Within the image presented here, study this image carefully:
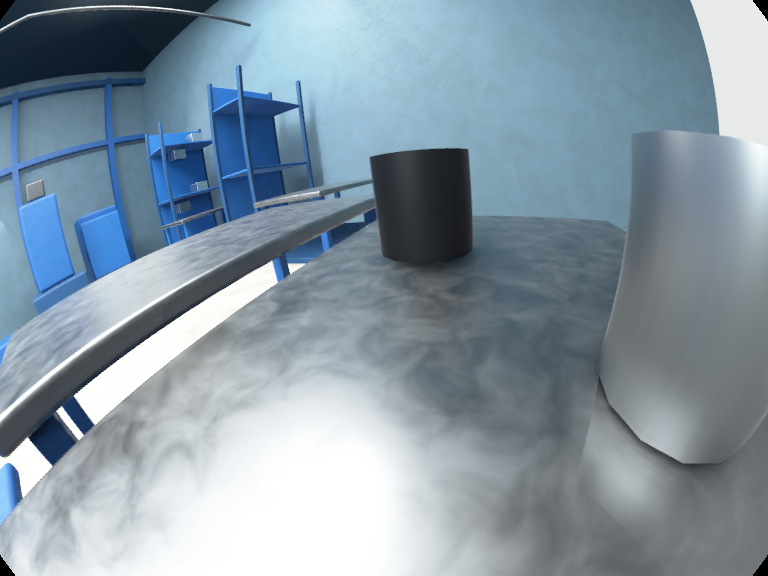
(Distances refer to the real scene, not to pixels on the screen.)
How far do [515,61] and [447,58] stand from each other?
3.197 feet

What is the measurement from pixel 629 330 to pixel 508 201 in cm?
409.4

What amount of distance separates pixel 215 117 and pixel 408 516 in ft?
13.934

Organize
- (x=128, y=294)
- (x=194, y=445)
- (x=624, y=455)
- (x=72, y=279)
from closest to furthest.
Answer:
(x=624, y=455) < (x=194, y=445) < (x=128, y=294) < (x=72, y=279)

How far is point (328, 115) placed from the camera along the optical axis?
12.872ft

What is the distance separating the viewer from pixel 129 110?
15.176ft

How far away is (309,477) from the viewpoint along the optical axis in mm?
148

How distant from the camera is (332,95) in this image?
147.63 inches

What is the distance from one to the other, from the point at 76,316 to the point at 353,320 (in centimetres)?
54.9

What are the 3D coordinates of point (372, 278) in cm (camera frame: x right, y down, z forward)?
(-1.8, -1.5, 44.5)

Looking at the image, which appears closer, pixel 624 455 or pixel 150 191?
pixel 624 455

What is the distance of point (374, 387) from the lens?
0.732 ft

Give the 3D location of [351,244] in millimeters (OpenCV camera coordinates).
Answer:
(-77, -103, 660)

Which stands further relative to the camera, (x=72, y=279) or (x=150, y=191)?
(x=150, y=191)

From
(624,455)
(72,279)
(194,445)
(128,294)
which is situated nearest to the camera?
(624,455)

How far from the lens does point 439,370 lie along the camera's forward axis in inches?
9.16

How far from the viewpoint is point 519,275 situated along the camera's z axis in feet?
1.280

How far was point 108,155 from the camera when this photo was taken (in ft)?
14.397

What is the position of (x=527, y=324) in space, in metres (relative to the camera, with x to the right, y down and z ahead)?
(0.154, 0.039, 0.274)

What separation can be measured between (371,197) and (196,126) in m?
6.596

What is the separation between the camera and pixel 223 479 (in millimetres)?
141

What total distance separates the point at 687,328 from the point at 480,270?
34.4 centimetres

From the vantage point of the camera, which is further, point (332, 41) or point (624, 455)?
point (332, 41)
